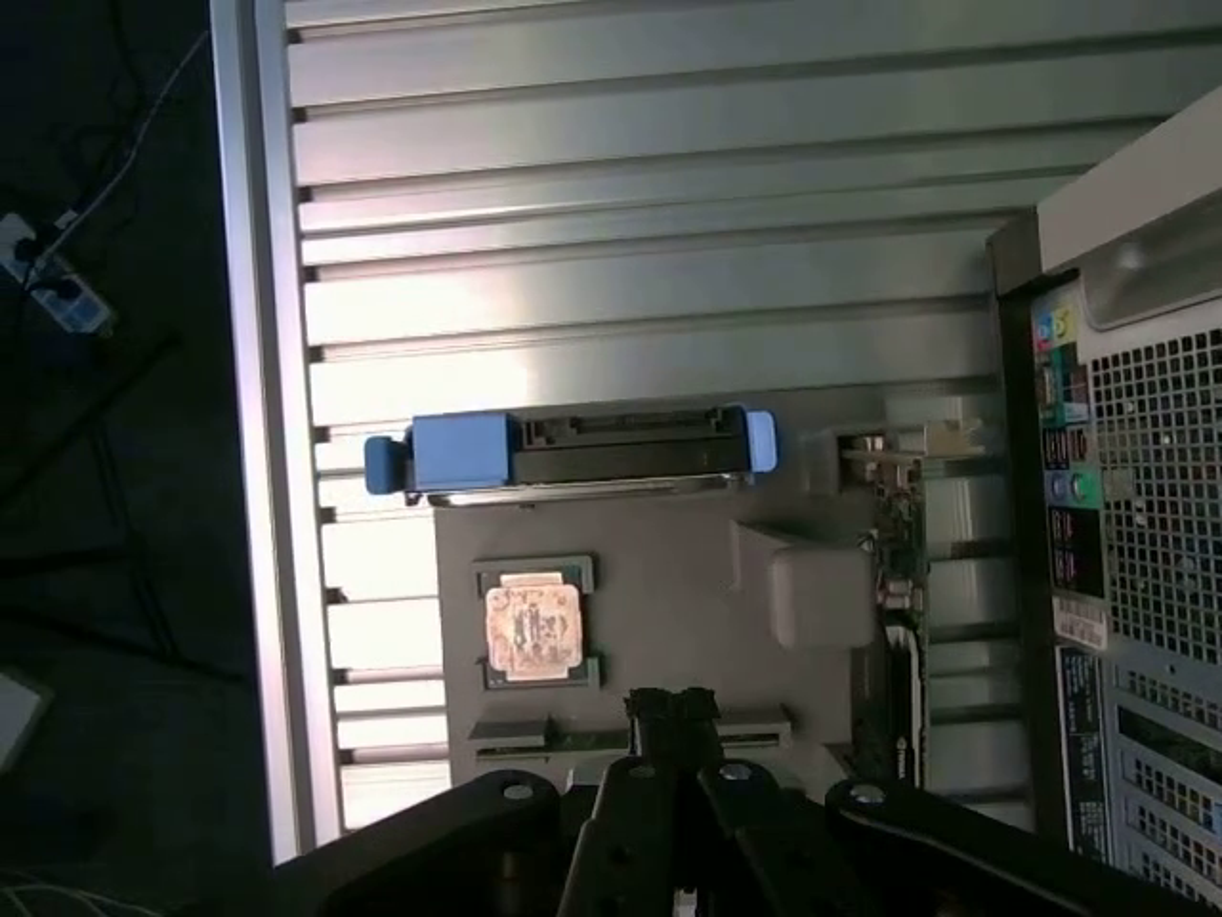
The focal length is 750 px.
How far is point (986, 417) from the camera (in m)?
0.358
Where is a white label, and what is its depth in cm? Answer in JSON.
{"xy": [1079, 619], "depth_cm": 32.0}
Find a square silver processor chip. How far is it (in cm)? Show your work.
Position in the image: (531, 612)
Edges: (533, 574), (533, 679)
Size in pixels = 679 - 574 = 105 px
True size ≈ 4.8 cm
Depth = focal length * true size / size in pixels = 750 * 4.8 / 105 = 34.3 cm
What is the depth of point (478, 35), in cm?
36.5
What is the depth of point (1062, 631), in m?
0.332
